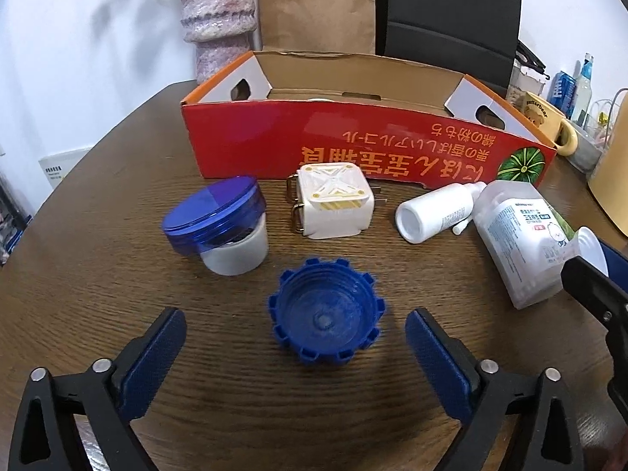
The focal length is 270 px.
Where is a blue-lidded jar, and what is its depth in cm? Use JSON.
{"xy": [218, 224], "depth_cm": 13.1}
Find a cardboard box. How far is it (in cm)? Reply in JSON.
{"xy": [276, 112], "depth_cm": 16.4}
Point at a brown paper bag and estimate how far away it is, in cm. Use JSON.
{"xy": [314, 3], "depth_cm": 31.8}
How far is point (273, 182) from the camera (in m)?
0.211
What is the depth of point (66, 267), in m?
0.154
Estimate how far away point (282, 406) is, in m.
0.103
